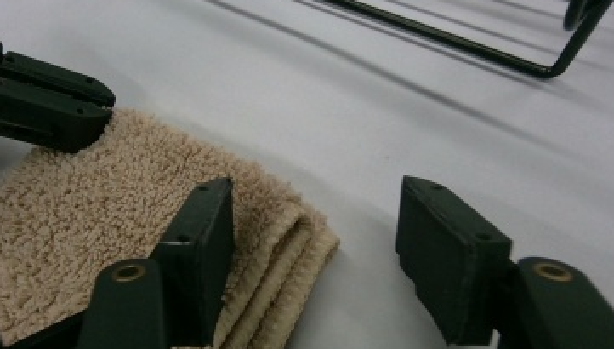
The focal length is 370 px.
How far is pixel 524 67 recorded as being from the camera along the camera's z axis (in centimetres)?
14.1

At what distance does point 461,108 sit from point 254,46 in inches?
3.77

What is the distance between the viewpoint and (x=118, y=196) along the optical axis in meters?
0.125

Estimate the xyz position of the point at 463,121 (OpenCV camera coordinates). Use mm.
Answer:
(56, -19, 137)

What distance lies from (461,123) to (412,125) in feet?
0.056

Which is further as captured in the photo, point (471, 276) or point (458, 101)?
point (458, 101)

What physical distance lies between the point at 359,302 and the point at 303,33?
122 mm

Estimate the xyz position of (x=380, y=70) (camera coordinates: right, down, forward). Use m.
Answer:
(0.030, -0.043, 0.155)

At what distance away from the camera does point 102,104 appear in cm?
14.7

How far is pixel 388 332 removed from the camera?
10.7 cm

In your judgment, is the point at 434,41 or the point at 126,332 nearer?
the point at 126,332

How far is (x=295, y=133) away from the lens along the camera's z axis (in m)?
0.146

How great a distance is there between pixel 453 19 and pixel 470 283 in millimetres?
130

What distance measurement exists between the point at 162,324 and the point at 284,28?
0.513 ft

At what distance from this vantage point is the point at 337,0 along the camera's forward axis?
17.8 centimetres

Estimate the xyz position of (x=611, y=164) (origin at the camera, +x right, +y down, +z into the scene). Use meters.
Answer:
(0.096, -0.003, 0.122)

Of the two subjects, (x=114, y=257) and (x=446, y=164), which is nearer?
(x=114, y=257)

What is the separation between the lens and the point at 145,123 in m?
0.139

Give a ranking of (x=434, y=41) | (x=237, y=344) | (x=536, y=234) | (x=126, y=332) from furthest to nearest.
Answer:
(x=434, y=41), (x=536, y=234), (x=237, y=344), (x=126, y=332)

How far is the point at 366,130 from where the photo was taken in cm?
14.2

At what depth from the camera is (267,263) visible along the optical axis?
0.092 meters

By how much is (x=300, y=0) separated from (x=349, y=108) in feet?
0.240

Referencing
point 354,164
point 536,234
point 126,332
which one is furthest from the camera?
point 354,164
